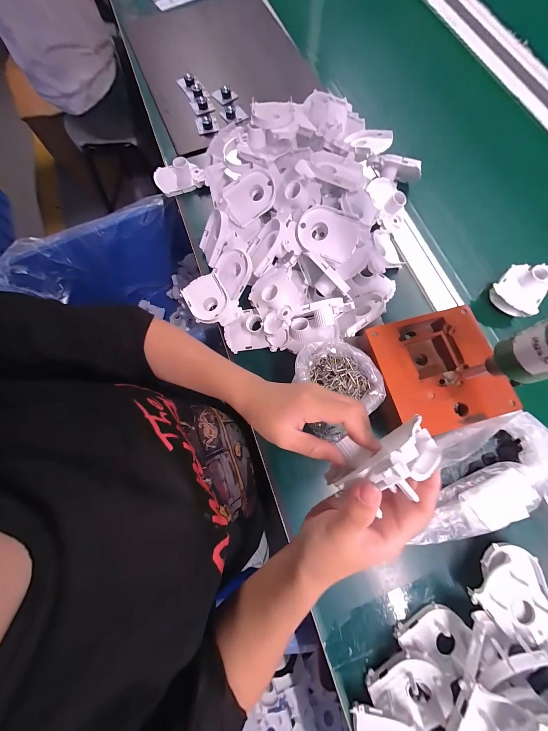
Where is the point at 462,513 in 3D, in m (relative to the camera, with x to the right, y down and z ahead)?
(0.238, 0.186, 0.320)

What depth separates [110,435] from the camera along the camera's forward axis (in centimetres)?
20.6

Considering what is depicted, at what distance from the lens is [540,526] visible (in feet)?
1.247

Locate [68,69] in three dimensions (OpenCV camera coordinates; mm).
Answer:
(-564, -811, 696)

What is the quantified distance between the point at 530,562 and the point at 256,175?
636 mm

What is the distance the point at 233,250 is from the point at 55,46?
33.47 inches

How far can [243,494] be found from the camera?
0.367 m

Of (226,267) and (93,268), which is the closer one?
(226,267)

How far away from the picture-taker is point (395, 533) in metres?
0.191

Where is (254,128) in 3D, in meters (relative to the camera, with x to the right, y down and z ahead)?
(-0.030, -0.361, 0.385)

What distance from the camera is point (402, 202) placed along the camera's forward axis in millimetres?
437

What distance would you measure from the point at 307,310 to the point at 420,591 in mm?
391

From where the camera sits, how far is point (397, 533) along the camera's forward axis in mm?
191

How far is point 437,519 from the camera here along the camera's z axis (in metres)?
0.322

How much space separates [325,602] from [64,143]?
176.3 centimetres

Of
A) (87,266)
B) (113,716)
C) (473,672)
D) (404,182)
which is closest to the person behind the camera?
(113,716)

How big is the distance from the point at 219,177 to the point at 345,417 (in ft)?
1.479

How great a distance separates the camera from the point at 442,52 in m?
0.836

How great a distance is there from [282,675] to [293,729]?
0.485 feet

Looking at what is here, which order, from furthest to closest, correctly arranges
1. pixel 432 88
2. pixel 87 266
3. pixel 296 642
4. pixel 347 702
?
pixel 432 88, pixel 87 266, pixel 296 642, pixel 347 702

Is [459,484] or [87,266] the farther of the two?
[87,266]

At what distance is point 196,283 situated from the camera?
41.5 centimetres

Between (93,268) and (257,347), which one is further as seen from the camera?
(93,268)
